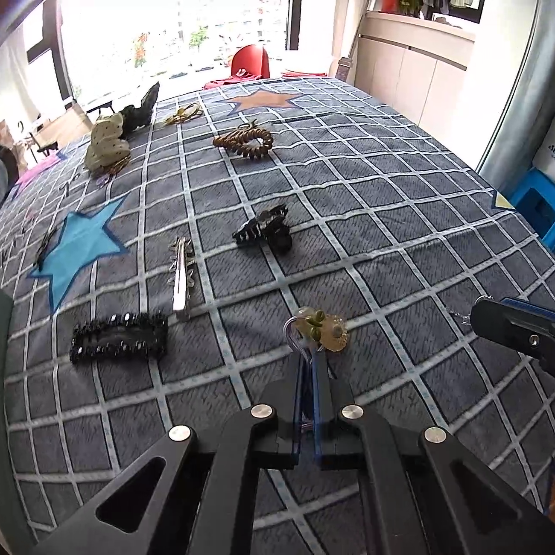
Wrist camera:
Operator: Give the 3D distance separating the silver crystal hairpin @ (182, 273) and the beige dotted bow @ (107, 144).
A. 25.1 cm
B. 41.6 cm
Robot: A
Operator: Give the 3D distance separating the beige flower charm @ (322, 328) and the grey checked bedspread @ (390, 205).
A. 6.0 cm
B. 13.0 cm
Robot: B
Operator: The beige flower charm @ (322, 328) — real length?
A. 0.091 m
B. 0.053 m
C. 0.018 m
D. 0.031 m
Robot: D
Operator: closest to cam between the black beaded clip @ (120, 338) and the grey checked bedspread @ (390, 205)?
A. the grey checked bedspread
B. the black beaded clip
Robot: B
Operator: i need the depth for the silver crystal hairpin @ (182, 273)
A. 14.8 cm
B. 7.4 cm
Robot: A
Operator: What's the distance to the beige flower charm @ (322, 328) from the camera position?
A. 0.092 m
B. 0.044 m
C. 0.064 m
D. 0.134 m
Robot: D
